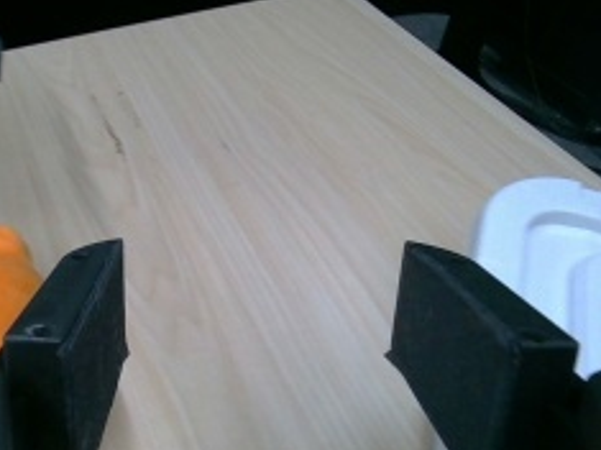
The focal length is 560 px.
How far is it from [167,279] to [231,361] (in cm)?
7.3

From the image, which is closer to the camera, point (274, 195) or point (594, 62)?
point (274, 195)

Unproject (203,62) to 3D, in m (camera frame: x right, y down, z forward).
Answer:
(-0.097, -0.160, 0.543)

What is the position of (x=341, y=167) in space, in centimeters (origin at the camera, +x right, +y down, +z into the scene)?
(3.0, -4.6, 45.7)

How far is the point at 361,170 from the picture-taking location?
458 millimetres

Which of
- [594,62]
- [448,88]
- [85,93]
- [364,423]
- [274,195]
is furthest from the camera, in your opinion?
[594,62]

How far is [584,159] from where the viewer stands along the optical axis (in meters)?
1.675

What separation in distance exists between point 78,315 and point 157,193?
0.351 meters

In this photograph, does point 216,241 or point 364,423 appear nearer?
point 364,423

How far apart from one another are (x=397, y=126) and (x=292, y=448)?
1.000 feet

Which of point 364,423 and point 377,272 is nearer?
point 364,423

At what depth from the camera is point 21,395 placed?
65mm

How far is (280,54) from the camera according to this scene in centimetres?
56.7

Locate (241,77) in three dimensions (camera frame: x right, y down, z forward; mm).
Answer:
(-57, -140, 531)

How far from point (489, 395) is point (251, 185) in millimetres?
361

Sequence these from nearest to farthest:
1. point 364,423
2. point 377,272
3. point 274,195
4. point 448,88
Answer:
point 364,423 < point 377,272 < point 274,195 < point 448,88

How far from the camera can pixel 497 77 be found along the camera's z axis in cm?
176.6

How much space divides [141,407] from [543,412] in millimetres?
260

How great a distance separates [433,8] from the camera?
5.808 ft

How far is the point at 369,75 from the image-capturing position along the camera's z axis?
0.556m

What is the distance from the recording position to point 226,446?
289 mm

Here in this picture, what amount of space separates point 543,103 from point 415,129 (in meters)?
1.400

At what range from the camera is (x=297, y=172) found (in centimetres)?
44.6
